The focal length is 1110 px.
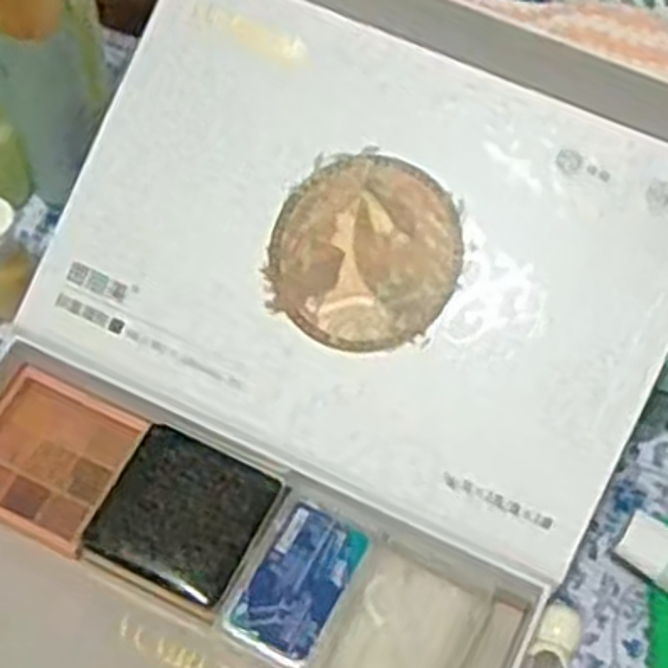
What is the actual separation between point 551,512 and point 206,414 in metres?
0.166

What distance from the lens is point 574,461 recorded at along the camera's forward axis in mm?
493

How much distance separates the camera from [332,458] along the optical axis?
512 millimetres

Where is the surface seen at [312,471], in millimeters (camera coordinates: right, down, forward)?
(-10, 64, 514)

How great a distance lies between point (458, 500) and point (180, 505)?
12.9 centimetres

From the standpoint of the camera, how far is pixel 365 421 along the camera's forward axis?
0.511 m

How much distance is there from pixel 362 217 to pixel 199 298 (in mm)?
86

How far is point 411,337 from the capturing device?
51.0cm

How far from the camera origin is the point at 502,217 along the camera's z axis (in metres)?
0.511

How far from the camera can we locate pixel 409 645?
0.475 metres

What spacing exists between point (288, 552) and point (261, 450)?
2.01 inches

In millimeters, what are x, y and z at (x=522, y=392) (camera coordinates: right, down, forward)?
(85, 27, 500)

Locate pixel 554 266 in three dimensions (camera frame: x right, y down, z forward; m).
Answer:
(0.099, -0.030, 0.504)

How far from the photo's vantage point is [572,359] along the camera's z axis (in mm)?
497

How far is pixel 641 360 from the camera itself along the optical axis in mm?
493

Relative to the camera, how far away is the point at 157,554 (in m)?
0.506

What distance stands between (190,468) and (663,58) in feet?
0.981

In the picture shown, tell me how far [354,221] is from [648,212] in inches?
5.16
